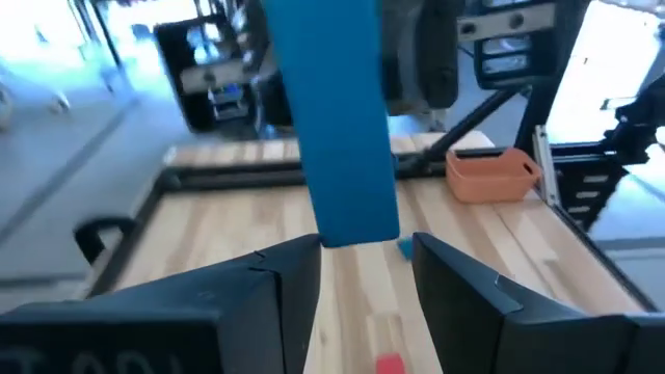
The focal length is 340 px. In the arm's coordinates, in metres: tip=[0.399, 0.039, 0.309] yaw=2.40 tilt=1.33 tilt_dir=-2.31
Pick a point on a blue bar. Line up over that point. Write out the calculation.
Blue bar: at (343, 125)
Where the gripper would land: (366, 248)
Error right in the picture ≈ -0.006 m
Error up in the picture ≈ 0.005 m
Picture right, in the arm's axes = (cos(yaw), sin(yaw)) = (cos(2.40), sin(2.40)) = (-0.737, 0.675)
Picture up, in the arm's axes = (-sin(yaw), cos(yaw)) = (-0.675, -0.737)
Move = error right · picture right + error up · picture up = -0.006 · (-0.737, 0.675) + 0.005 · (-0.675, -0.737) = (0.001, -0.008) m
New position = tip + move = (0.399, 0.039) + (0.001, -0.008) = (0.400, 0.031) m
Length of the move = √(0.001² + (-0.008)²) = 0.008 m
Lined up before moving (within 0.02 m)? 0.008 < 0.02, so yes
